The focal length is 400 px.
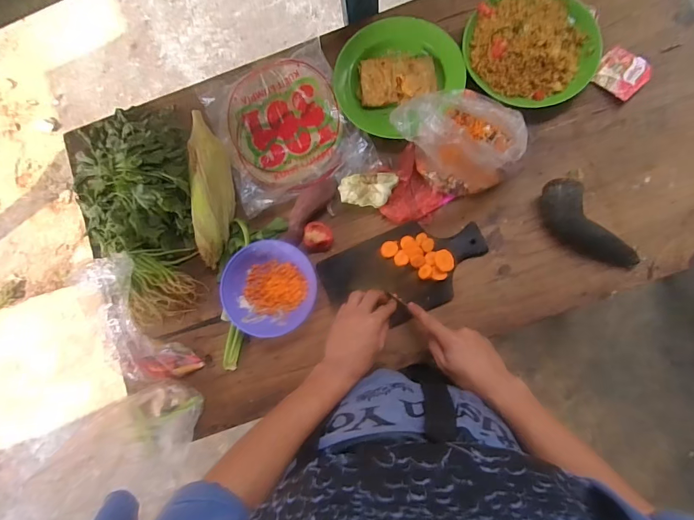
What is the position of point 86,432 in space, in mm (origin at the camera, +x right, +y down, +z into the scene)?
(-362, 240, 552)

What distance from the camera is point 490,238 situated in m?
0.657

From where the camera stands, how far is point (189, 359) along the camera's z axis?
64.6 cm

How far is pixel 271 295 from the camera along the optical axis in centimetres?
65.7

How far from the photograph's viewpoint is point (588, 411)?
1502 millimetres

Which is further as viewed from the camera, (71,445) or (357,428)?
(71,445)

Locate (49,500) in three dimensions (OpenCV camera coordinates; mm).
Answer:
(-366, 297, 489)

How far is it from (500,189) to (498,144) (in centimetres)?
7.7

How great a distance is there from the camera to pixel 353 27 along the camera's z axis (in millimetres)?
749

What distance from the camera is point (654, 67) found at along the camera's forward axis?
70.5cm

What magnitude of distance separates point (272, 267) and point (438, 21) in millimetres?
548

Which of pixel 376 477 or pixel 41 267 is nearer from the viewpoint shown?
pixel 376 477

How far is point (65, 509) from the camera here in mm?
498

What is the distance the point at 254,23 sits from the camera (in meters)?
1.876

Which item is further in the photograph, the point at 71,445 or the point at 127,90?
the point at 127,90

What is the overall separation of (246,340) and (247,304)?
2.39 inches

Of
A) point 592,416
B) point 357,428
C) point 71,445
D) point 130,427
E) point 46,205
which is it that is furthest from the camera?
point 46,205

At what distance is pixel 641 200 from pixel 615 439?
1231 mm

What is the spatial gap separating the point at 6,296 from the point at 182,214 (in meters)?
1.533

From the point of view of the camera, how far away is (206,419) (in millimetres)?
636

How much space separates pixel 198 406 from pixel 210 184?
356 millimetres

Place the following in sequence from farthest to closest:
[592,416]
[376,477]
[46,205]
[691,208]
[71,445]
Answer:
[46,205], [592,416], [691,208], [71,445], [376,477]

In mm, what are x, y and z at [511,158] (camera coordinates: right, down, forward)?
(232, -144, 561)
